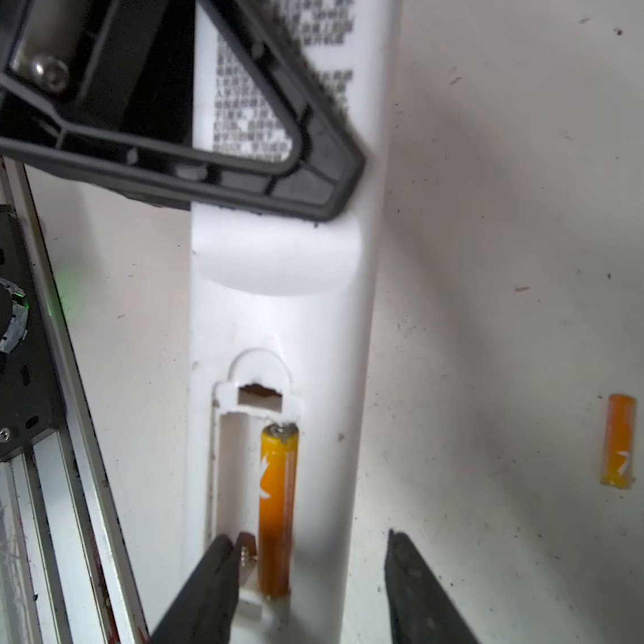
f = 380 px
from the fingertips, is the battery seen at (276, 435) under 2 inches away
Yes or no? yes
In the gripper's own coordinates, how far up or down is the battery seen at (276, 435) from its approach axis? up: 0.9 inches
